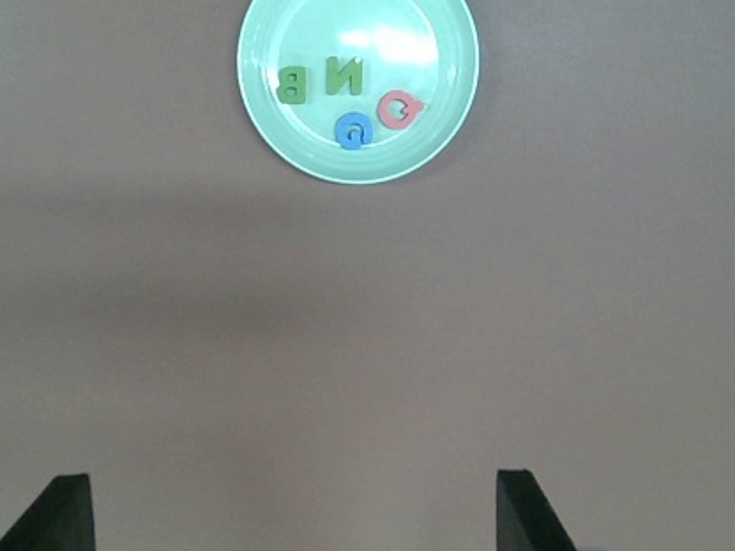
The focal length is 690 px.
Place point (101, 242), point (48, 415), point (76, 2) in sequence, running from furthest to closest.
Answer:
point (48, 415), point (101, 242), point (76, 2)

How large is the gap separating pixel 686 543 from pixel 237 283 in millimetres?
504

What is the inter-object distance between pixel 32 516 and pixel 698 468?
0.677 meters

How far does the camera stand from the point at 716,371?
0.648 m

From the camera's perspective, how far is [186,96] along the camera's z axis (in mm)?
578

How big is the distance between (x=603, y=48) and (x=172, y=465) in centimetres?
54.8

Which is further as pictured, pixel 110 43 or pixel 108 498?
pixel 108 498

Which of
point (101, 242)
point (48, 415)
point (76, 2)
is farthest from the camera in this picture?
point (48, 415)

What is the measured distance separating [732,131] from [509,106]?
0.635 ft

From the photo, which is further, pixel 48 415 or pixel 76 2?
pixel 48 415

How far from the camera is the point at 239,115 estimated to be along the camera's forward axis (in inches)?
22.96

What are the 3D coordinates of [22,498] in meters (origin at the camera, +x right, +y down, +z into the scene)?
(-0.342, 0.221, 0.673)

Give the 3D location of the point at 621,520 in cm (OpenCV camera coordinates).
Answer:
(24.5, 23.7, 68.6)

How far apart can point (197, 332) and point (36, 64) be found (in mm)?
276

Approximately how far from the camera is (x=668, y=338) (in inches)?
25.15

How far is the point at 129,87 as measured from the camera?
1.888 ft

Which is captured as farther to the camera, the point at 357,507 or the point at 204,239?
the point at 357,507

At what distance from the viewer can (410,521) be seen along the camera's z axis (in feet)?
2.243

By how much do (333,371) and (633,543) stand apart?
34.2cm

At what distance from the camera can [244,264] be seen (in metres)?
0.616

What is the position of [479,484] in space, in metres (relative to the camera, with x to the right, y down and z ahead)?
(0.107, 0.200, 0.674)

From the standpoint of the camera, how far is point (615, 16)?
1.861 ft

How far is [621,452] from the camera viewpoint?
2.191 feet
